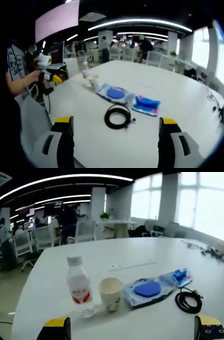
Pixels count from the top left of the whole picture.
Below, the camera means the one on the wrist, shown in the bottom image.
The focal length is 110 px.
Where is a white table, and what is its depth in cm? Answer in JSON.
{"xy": [159, 253], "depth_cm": 78.1}
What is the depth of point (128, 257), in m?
0.665
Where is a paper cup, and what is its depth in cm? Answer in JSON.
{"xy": [110, 293], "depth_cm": 25.9}
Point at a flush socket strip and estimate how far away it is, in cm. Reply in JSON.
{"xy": [131, 267], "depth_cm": 56.0}
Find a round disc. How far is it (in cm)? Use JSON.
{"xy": [150, 290], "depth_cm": 38.4}
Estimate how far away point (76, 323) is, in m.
0.251
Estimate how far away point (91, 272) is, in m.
0.489
